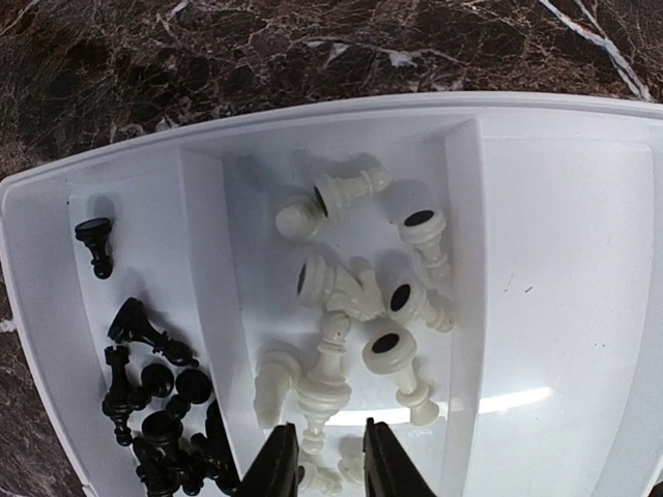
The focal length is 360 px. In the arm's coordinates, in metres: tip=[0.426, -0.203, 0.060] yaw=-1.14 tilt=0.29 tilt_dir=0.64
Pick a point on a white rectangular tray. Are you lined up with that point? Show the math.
White rectangular tray: at (544, 181)
Going straight down, the gripper lands at: (335, 389)
Gap right in the picture ≈ 0.078 m
Gap up in the picture ≈ 0.074 m
Picture right, in the arm's axes = (cos(yaw), sin(yaw)) = (cos(-1.14), sin(-1.14)) = (0.418, -0.909)
Picture up, in the arm's axes = (-sin(yaw), cos(yaw)) = (0.909, 0.418)
Move = gap right * picture right + gap up * picture up = 0.078 * (0.418, -0.909) + 0.074 * (0.909, 0.418) = (0.100, -0.040) m
New position = tip + move = (0.426, -0.203) + (0.100, -0.040) = (0.526, -0.243) m
Length of the move = sqrt(0.100^2 + (-0.040)^2) = 0.108 m
Lined up (within 0.02 m)? 0.108 >= 0.02, so no
